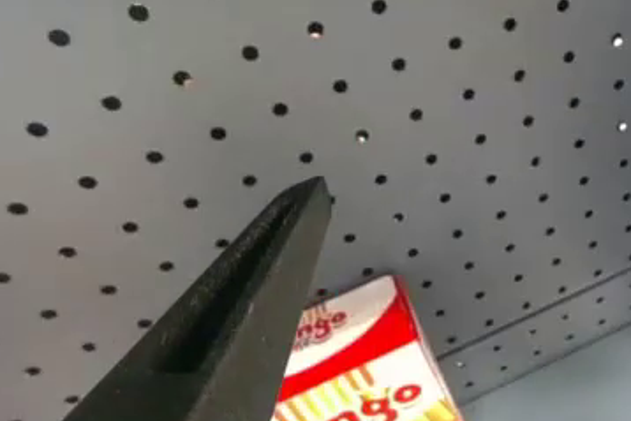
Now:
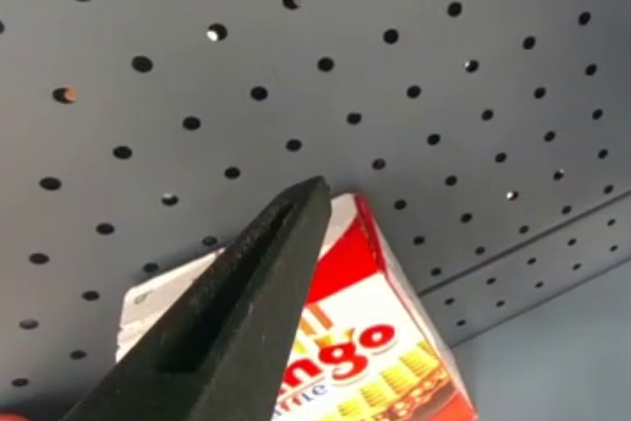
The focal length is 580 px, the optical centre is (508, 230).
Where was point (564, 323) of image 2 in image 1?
[559, 386]
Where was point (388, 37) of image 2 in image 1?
[429, 160]
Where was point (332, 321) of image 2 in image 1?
[374, 380]
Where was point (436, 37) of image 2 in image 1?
[465, 160]
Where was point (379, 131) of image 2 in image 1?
[415, 226]
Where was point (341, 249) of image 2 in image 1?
[384, 321]
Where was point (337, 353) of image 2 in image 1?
[375, 406]
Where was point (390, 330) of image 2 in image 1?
[418, 388]
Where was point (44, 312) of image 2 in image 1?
hidden
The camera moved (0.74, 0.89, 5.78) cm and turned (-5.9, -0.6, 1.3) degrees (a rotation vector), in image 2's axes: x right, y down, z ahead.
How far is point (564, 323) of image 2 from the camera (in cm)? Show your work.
Match in image 1: (559, 386)
Lens distortion: small
With the camera's turn undone = (559, 386) rotated by (5.9, 0.6, -1.3) degrees = (567, 322)
Disparity in x = 567 − 564 = 3 px, too small to triangulate
Depth ≈ 32.3 cm
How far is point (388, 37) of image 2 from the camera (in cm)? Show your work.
Match in image 1: (429, 160)
Lens distortion: small
With the camera's turn undone = (429, 160) rotated by (5.9, 0.6, -1.3) degrees = (432, 100)
Disparity in y = 100 − 37 = 63 px
Pixels from centre = 100 − 230 = -130 px
Depth = (focal length × move down − pixels from centre × move ahead) / disparity = (580 × 0.89 − (-130) × 5.78) / 63 = (516.2 − (-751.4)) / 63 = 1267.6 / 63 = 20.1 cm
